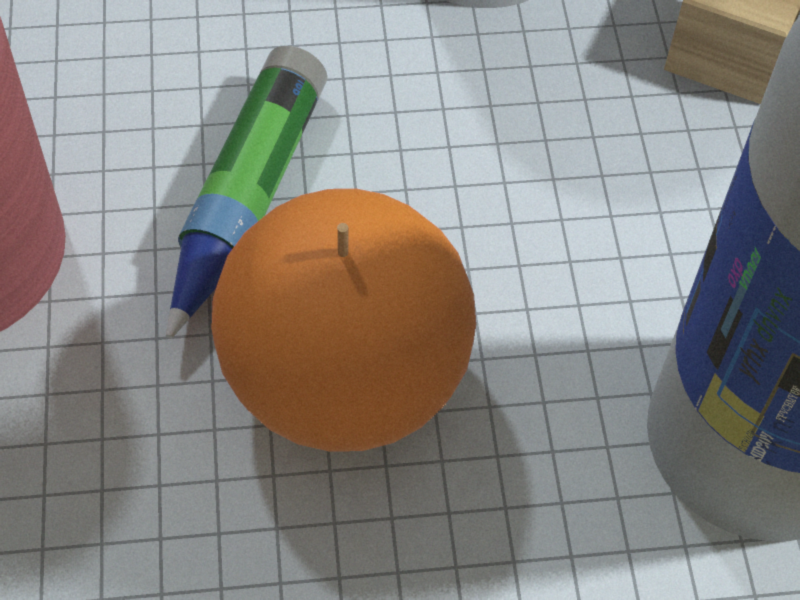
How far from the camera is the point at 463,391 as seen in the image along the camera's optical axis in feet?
1.239

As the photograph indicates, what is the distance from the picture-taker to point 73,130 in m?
0.421

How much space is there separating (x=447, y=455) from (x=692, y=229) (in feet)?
0.335

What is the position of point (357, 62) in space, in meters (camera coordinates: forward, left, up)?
(0.437, 0.013, 0.073)

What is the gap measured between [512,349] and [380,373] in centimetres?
7.0

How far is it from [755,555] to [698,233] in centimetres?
9.8

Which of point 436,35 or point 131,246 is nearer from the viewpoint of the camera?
point 131,246

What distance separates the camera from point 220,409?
0.373 meters

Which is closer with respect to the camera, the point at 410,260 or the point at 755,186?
the point at 755,186

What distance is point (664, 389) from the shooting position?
1.154ft

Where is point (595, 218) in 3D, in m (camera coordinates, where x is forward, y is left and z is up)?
(0.408, -0.056, 0.023)

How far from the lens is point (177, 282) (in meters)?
0.378

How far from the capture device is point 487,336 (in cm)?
38.7

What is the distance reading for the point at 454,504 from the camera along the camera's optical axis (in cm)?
36.0

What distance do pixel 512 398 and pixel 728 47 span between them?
0.420 feet

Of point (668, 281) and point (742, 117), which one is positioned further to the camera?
point (742, 117)

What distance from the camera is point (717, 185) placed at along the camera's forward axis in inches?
16.36
